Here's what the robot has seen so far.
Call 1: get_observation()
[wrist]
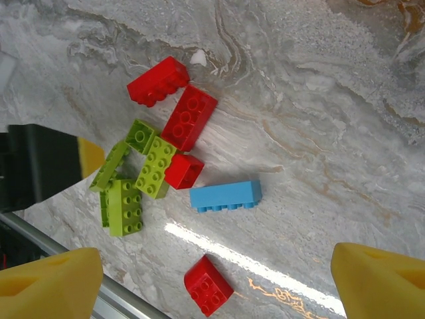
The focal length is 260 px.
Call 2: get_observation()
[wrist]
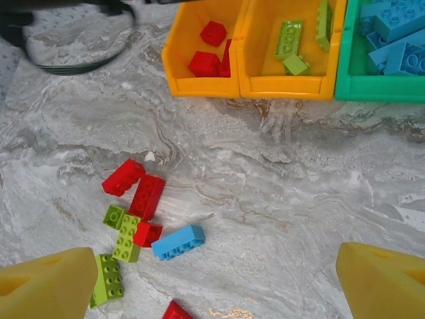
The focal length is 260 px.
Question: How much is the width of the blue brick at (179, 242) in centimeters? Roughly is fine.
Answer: 3 cm

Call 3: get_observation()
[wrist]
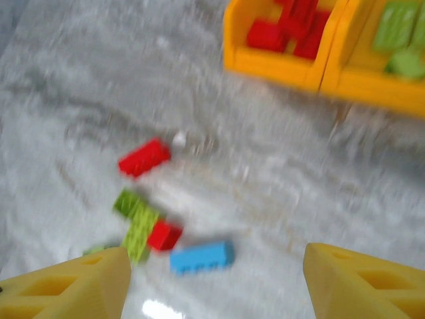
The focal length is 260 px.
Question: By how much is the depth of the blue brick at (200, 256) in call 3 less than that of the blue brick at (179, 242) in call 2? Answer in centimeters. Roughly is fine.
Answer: 6 cm

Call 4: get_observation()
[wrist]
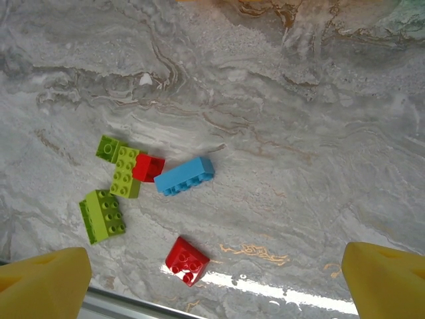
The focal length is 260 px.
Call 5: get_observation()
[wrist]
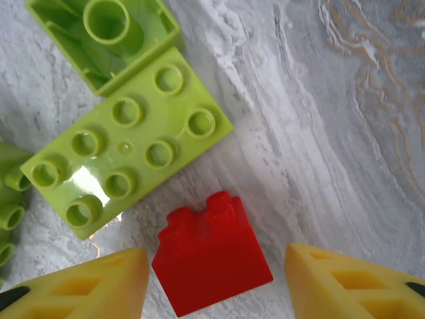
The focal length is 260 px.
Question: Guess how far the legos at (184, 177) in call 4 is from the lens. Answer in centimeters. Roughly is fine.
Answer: 29 cm

